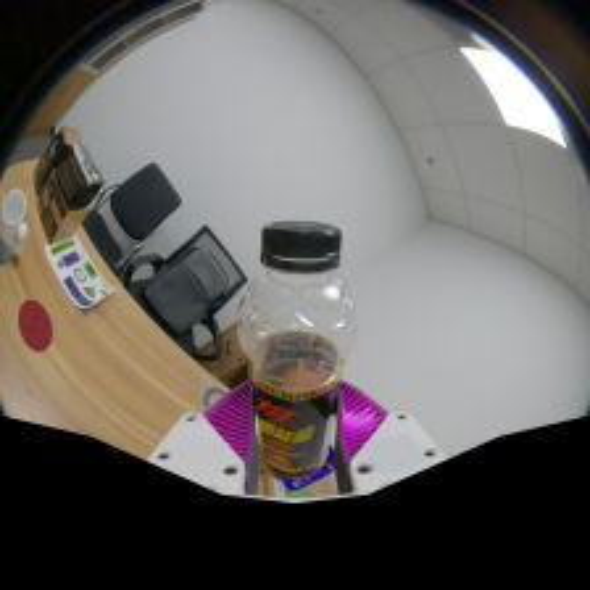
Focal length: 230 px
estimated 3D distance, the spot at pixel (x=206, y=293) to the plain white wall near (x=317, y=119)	1.47 metres
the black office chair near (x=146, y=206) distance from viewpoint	1.06 metres
